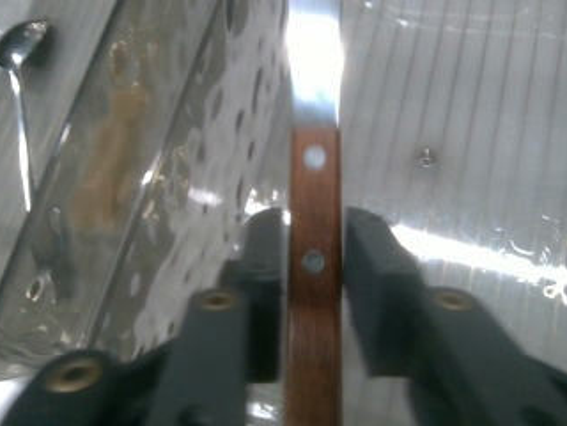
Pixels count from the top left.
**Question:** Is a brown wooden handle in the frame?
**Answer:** Yes.

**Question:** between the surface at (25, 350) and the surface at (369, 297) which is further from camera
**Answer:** surface at (25, 350)

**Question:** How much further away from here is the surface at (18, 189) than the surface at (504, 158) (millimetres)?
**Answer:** 48

